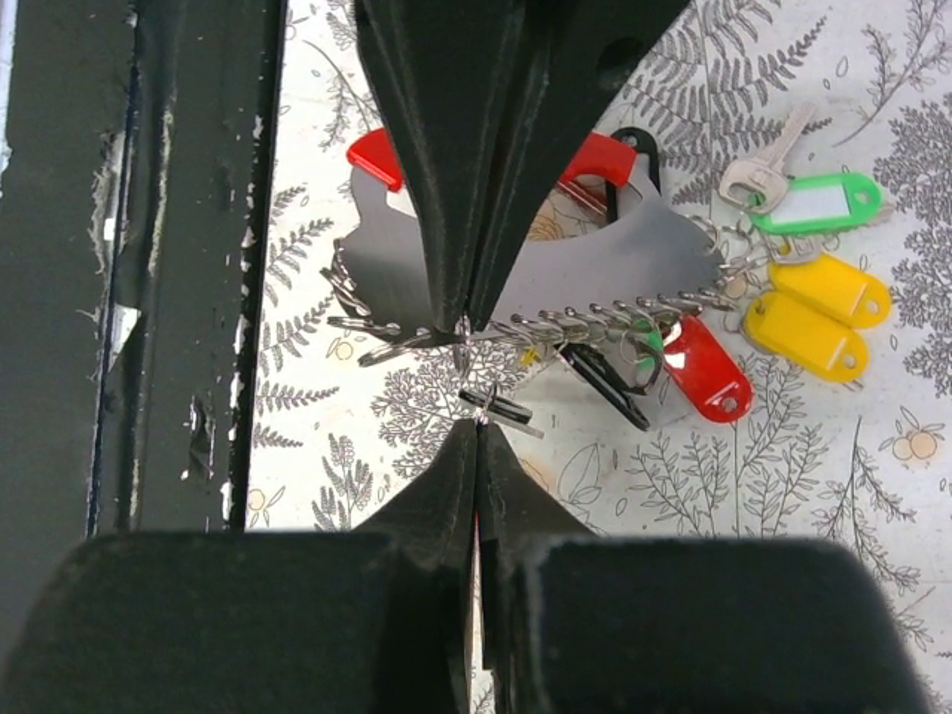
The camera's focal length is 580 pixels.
If motion from the grey bar's position to the green tag at x=812, y=200's position continued one more equal step, would it end up to the right or left of the green tag at x=812, y=200? Right
To bring the grey bar toward the green tag at x=812, y=200, should the gripper drag it rightward in the image? Yes
